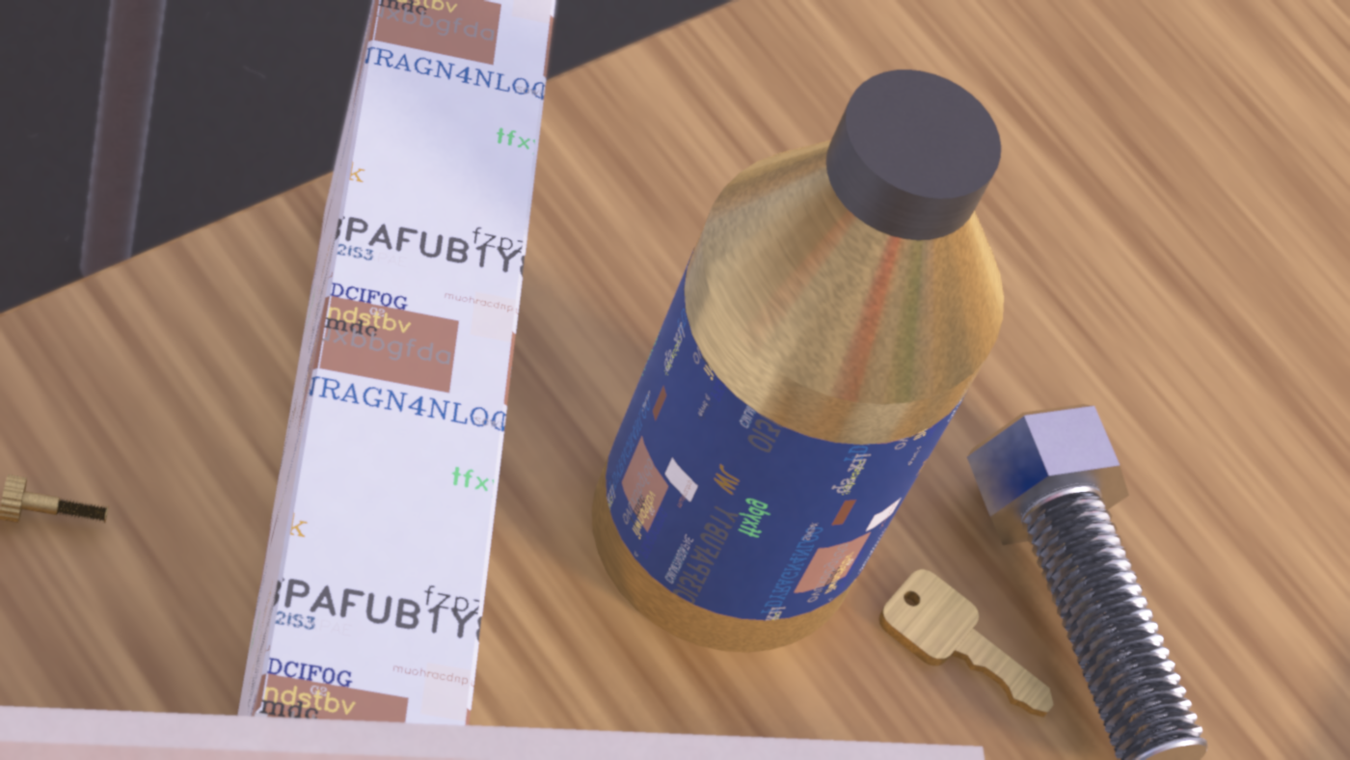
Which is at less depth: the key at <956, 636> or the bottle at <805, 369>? The bottle
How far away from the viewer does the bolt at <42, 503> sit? ~59.0 cm
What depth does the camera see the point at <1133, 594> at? ~62.4 cm
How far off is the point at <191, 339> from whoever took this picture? ~62.9 cm
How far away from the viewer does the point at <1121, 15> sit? ~75.6 cm
